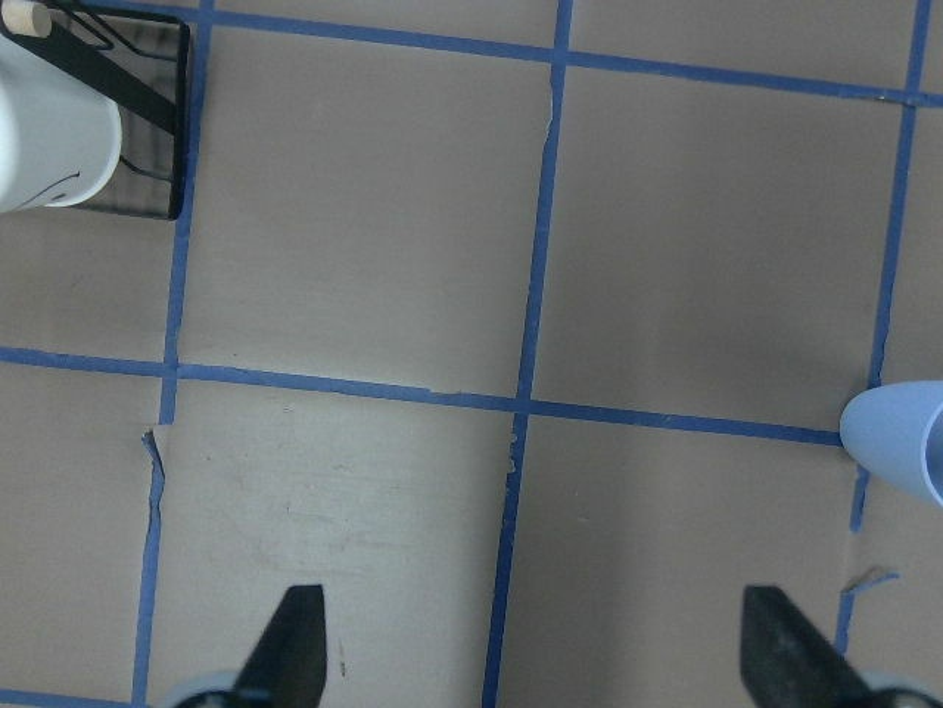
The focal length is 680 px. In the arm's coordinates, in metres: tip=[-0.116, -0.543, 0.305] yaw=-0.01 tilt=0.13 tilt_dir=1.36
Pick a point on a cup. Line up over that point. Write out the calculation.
Cup: pixel (892, 428)
Going straight down, the gripper lands at: (486, 448)
Offset right in the image ≈ 0.238 m
Offset up in the image ≈ 0.013 m
Image right, in the arm's axes = (cos(yaw), sin(yaw)) = (cos(-0.01), sin(-0.01)) = (1.000, -0.010)
Image up, in the arm's axes = (-sin(yaw), cos(yaw)) = (0.010, 1.000)
Move = offset right · image right + offset up · image up = 0.238 · (1.000, -0.010) + 0.013 · (0.010, 1.000) = (0.238, 0.011) m
New position = tip + move = (-0.116, -0.543) + (0.238, 0.011) = (0.122, -0.532) m
Length of the move = √(0.238² + 0.011²) = 0.238 m
Lined up to begin with (within 0.02 m)? 0.238 ≥ 0.02, so no
